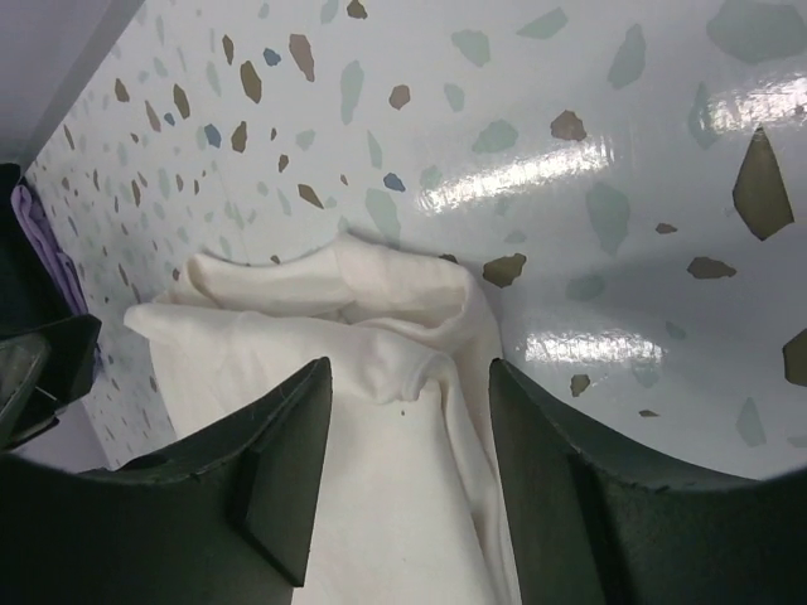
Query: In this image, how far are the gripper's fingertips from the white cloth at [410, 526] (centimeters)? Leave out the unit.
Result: 10.7
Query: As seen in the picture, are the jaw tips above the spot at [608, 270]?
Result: no
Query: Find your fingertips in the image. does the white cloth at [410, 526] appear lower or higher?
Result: lower
